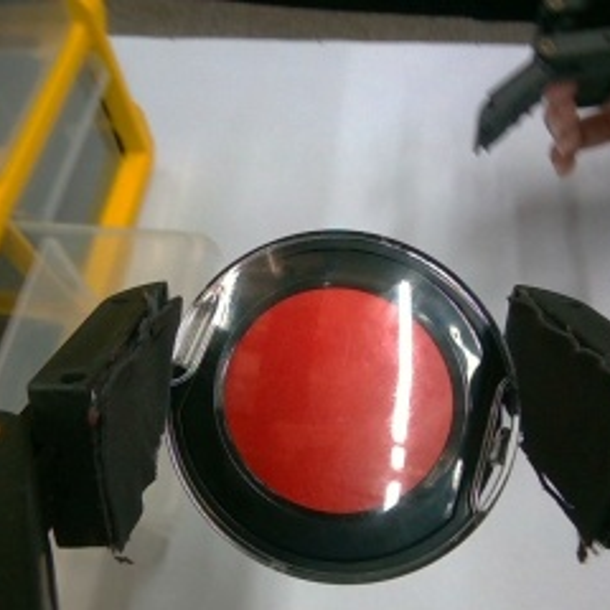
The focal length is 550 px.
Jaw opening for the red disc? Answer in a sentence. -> Width-wise, the red disc comes in at 3.3 cm.
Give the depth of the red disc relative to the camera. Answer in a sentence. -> From the viewpoint of this photo, the red disc is 8.2 cm away.
